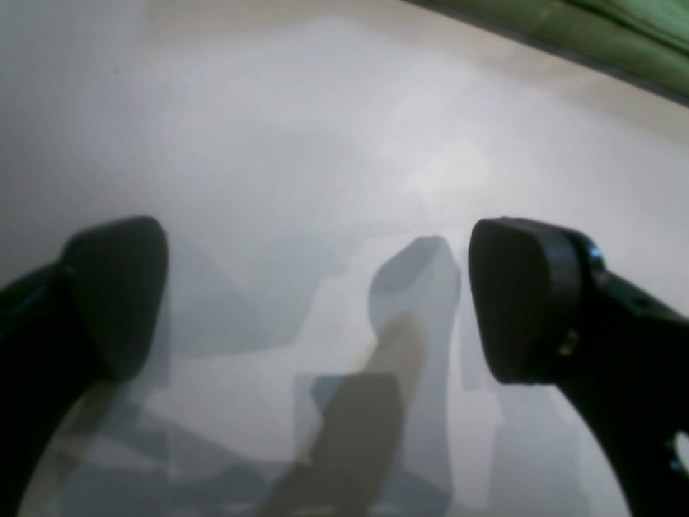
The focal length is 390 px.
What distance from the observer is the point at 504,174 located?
0.130 metres

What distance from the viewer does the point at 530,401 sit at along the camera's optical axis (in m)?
0.130

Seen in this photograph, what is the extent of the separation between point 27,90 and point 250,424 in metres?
0.113

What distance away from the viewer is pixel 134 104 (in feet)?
0.353

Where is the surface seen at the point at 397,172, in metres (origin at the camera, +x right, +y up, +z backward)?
(0.016, 0.027, -0.123)

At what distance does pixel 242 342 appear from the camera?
114 mm

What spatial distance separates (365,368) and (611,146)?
113 mm

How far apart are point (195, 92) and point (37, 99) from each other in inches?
1.67

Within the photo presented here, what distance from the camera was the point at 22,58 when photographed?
0.336ft

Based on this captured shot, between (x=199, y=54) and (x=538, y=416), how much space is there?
0.507 ft

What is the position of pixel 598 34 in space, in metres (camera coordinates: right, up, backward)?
(0.085, 0.075, -0.135)

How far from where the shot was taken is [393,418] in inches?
4.80

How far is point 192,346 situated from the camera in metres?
0.112

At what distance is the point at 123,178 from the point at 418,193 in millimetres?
87

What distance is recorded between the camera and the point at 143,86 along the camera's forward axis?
0.355 feet

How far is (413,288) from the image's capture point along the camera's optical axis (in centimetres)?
12.4

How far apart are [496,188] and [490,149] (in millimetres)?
13

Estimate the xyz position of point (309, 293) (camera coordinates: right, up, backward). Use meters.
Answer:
(-0.011, -0.011, -0.118)
